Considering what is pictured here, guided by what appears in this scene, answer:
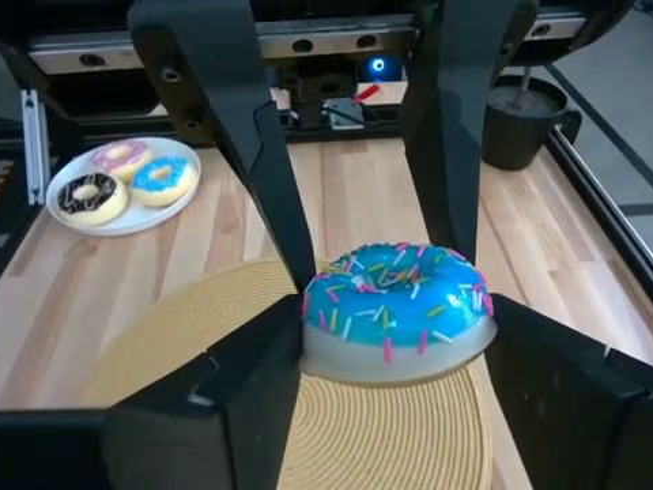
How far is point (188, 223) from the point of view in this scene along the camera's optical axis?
0.577 metres

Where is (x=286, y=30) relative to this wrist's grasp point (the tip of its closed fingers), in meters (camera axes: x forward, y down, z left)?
(0.023, -0.081, 0.031)

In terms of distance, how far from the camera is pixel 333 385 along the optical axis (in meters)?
0.410

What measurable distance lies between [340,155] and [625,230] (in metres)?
0.394

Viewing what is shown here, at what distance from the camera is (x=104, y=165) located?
2.021 feet

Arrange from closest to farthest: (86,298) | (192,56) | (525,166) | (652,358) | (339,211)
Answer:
(192,56), (652,358), (86,298), (339,211), (525,166)

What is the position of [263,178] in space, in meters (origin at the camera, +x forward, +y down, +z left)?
(0.111, -0.016, 0.015)

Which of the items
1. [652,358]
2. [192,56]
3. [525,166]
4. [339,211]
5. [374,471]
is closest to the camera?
[192,56]

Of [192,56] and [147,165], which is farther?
[147,165]

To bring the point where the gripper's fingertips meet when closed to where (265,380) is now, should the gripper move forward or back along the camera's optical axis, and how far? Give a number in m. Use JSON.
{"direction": "back", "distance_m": 0.034}

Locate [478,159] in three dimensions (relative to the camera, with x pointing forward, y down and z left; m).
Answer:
(0.116, -0.023, -0.041)

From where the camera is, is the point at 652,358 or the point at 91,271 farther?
the point at 91,271

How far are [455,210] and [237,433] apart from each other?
77mm

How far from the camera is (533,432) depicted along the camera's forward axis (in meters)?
0.083

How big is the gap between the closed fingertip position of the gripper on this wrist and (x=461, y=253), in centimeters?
2.3

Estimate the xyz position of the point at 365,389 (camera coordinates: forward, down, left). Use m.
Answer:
(0.404, 0.133, -0.036)

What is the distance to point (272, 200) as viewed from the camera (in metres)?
0.111

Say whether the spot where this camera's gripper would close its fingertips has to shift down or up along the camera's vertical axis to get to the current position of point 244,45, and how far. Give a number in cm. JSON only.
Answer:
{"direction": "up", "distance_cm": 6.6}

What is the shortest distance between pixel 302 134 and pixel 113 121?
0.966 feet

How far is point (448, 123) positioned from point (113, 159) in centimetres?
60.8

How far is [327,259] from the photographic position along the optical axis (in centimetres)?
52.3

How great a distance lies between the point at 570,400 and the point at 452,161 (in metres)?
0.066

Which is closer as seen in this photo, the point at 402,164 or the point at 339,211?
the point at 339,211

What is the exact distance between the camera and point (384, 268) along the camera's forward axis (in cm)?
10.5

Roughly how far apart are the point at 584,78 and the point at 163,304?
3.035 metres

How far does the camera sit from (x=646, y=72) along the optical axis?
2694mm

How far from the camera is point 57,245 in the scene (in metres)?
0.561
